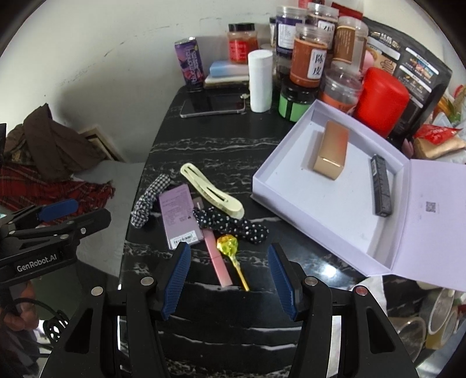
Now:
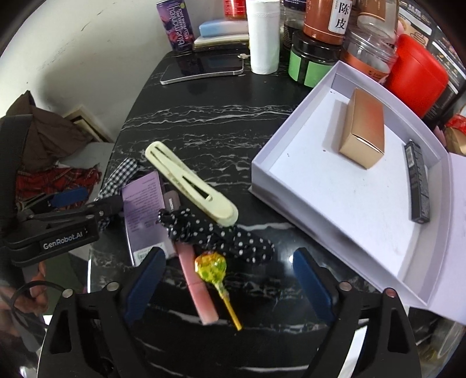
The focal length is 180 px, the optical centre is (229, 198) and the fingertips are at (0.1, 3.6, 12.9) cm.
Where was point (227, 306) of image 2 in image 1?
[239, 273]
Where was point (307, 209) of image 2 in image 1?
[291, 208]
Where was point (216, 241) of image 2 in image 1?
[231, 226]
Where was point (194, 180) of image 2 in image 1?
[215, 190]
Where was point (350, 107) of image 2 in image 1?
[323, 135]
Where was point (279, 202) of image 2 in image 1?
[271, 203]
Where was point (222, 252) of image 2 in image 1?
[234, 234]
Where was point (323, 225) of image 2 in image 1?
[303, 219]
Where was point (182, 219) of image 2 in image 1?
[209, 213]
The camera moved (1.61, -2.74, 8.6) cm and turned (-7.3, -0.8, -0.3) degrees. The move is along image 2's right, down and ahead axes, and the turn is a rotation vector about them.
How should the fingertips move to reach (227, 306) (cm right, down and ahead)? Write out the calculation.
Same point in image 1: (239, 273)
Lens distortion: too large to triangulate
Depth ≈ 13.5 cm
Right of the camera ≈ -0.1 cm
Down from the camera ≈ 9.4 cm
Offset = (right, down, depth) − fingertips = (-0.1, 9.4, 13.5) − (0.1, 3.6, 12.9) = (-0.2, 5.8, 0.6) cm
Is that point where the fingertips would close? no
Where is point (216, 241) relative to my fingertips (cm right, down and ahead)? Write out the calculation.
Same point in image 1: (231, 226)
Lens distortion: small
Without the rotation = (231, 226) rotated by (7.3, 0.8, 0.3) degrees = (233, 203)
Shift in y = 203 − 241 = -38 px
Pixels from centre = 203 − 198 = 5 px
Depth = (focal length × move down − pixels from centre × move ahead) ÷ shift = (180 × (-2.74) − 5 × 8.6) ÷ (-38) = (-493.2 − 43) ÷ (-38) = -536.2 ÷ (-38) = 14.1 cm
Right of the camera = (x − centre x) × depth ÷ focal length = (216 − 229) × 14.1 ÷ 180 = -1.0 cm
Down from the camera = (y − centre y) × depth ÷ focal length = (241 − 198) × 14.1 ÷ 180 = 3.4 cm
Offset = (right, down, depth) − fingertips = (-1.0, 3.4, 14.1) − (0.1, 3.6, 12.9) = (-1.1, -0.2, 1.2) cm
Is that point where the fingertips would close? maybe
